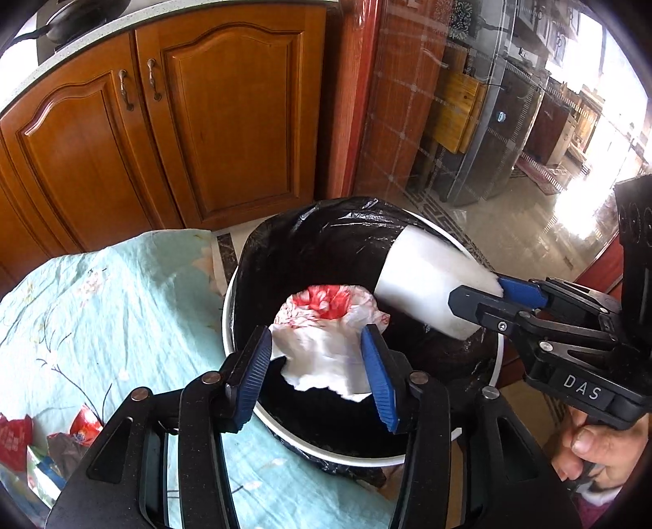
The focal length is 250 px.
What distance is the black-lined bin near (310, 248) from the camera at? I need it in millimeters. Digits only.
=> 217
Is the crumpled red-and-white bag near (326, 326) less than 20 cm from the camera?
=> yes
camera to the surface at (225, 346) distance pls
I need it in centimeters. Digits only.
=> 13.5
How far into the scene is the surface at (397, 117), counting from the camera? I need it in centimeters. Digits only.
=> 43.4
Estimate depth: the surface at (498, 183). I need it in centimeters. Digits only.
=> 28.6
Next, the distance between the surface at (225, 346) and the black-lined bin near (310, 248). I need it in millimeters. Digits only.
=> 113
